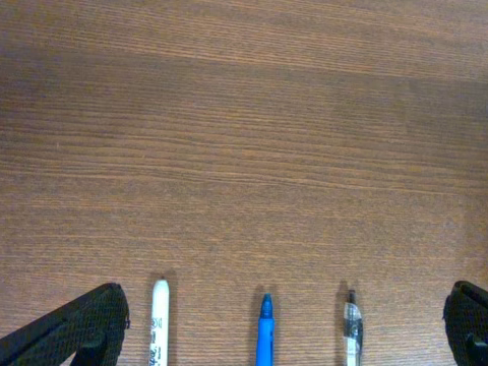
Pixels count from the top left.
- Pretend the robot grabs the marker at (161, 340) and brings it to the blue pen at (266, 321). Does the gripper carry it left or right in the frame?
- right
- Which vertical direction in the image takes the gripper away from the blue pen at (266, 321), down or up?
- up
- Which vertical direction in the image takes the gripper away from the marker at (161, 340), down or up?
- up
